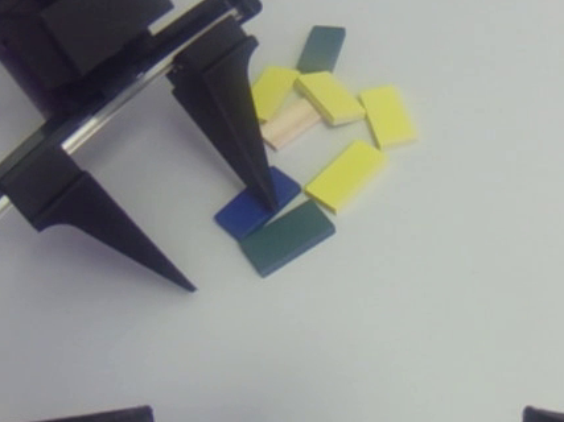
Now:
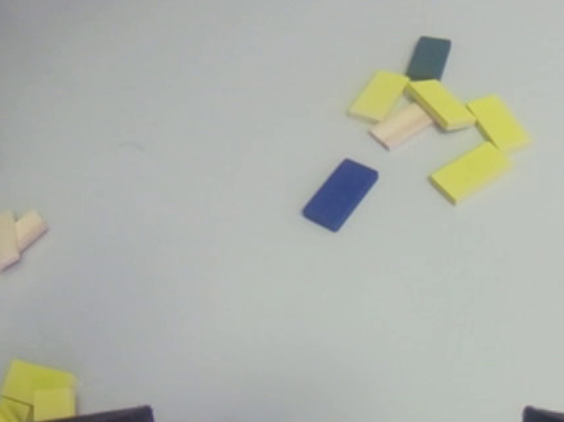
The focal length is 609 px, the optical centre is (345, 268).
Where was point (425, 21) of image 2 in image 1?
[319, 9]
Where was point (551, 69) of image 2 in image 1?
[451, 50]
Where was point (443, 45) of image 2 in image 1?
[337, 34]
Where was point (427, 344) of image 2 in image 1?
[313, 357]
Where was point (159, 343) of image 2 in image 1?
[53, 368]
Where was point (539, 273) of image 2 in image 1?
[432, 273]
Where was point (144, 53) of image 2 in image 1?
hidden
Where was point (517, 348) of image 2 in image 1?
[408, 356]
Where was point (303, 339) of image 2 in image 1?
[189, 357]
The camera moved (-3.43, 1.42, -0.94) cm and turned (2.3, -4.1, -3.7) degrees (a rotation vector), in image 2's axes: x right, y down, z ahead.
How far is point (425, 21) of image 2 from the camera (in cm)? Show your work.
Same point in image 1: (319, 9)
Lens distortion: too large to triangulate
Depth ≈ 39.7 cm
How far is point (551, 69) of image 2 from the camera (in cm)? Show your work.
Same point in image 1: (451, 50)
Lens distortion: too large to triangulate
Depth ≈ 36.1 cm
